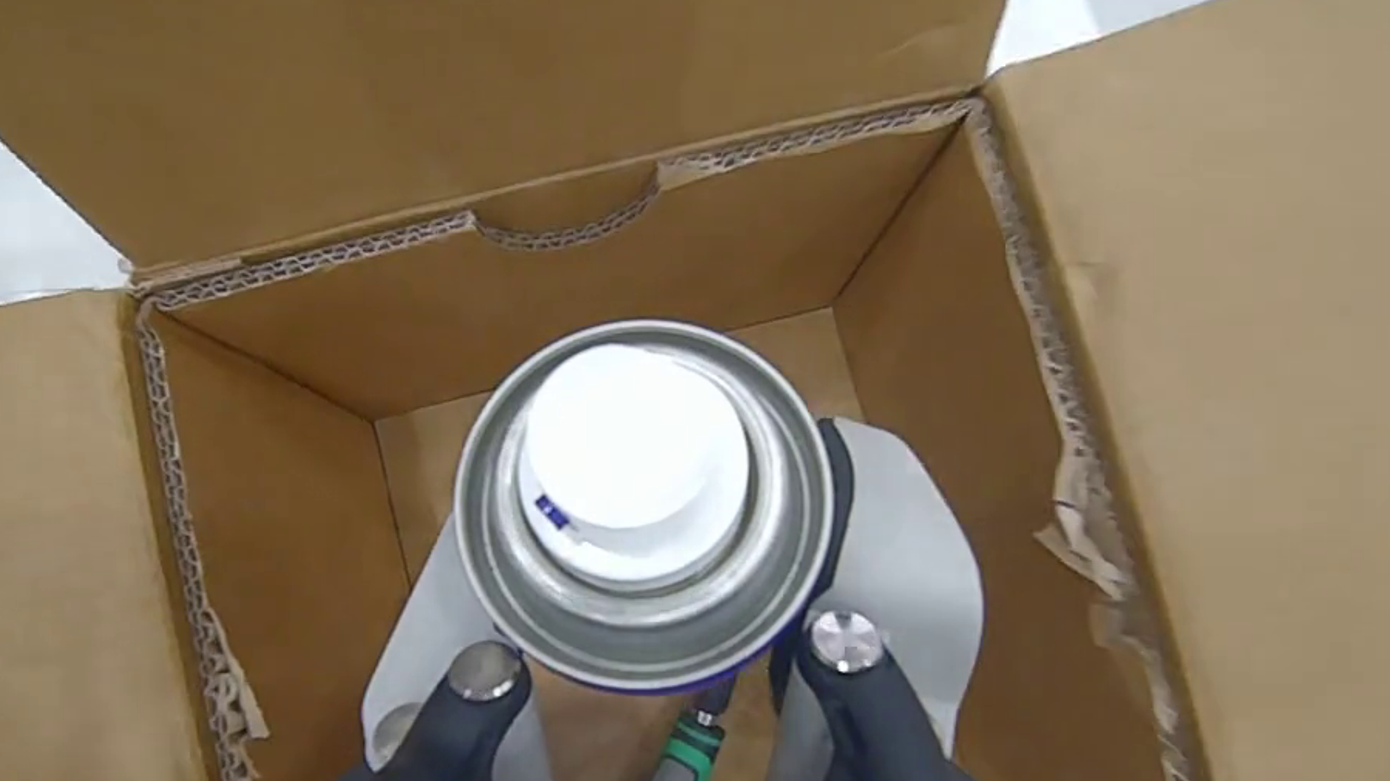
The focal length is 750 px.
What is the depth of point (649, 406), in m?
0.09
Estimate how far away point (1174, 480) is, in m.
0.18
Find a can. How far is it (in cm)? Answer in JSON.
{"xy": [643, 480], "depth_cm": 8.3}
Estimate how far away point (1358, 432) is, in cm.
17.2
